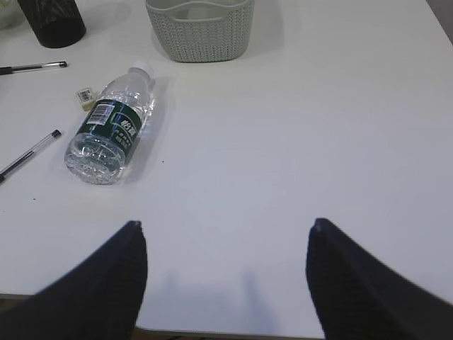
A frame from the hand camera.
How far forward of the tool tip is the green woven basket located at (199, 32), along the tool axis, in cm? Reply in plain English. The fingertips would draw level with the green woven basket located at (199, 32) after a forward move of 40.6 cm.
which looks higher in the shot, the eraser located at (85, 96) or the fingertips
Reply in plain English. In the shot, the eraser located at (85, 96) appears higher than the fingertips.
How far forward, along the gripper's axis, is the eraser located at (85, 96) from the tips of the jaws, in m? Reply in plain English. Ignoring sideways offset, the eraser located at (85, 96) is ahead of the fingertips along the tool axis by 0.377 m.
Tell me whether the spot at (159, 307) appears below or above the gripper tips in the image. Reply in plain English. In the image, the spot at (159, 307) is below the gripper tips.
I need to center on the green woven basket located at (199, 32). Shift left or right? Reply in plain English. The green woven basket located at (199, 32) is positioned to the gripper's left.
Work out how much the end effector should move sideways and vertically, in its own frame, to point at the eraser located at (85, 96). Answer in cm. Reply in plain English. To line the gripper up with the eraser located at (85, 96) in its own frame, it should move 18.4 cm left and 5.1 cm down.
